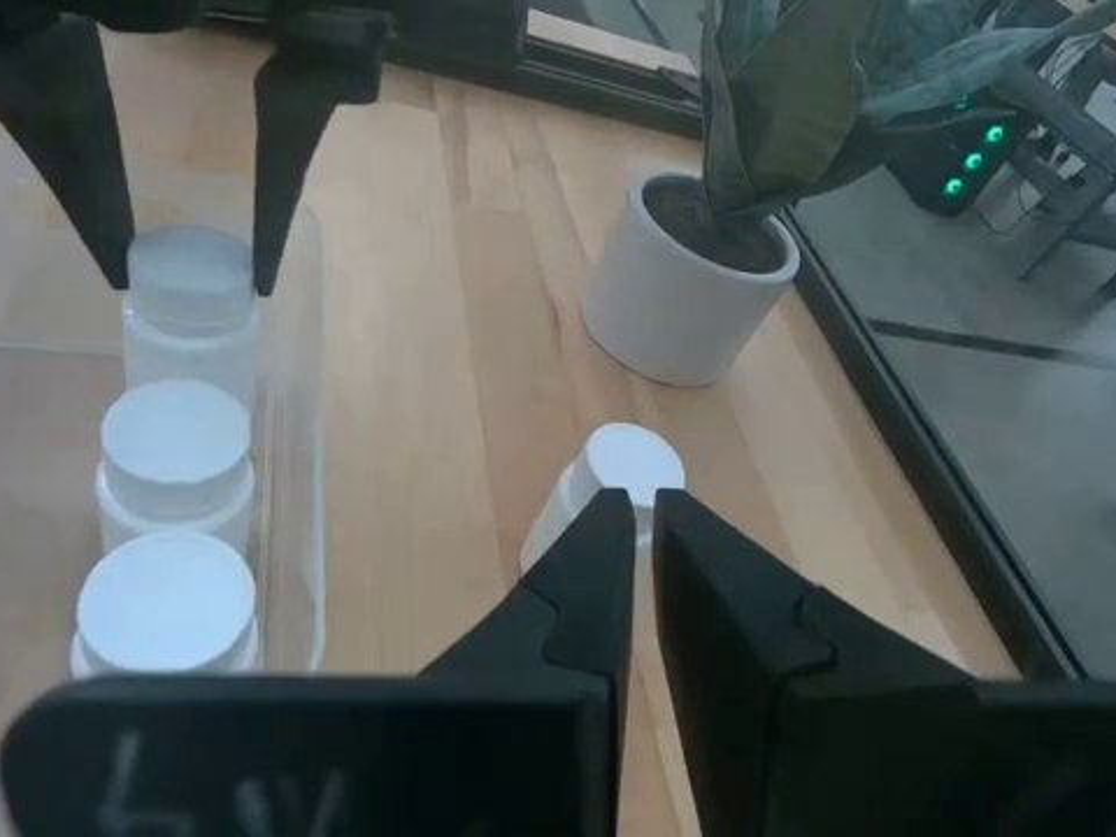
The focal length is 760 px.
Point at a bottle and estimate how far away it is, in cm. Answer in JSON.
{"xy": [187, 301], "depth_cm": 21.4}
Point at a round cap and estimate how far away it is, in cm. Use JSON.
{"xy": [166, 603], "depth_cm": 16.5}
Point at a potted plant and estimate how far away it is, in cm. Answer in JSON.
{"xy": [838, 77], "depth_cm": 26.1}
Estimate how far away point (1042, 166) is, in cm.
356.7
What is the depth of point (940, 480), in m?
0.39
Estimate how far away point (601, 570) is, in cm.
8.1
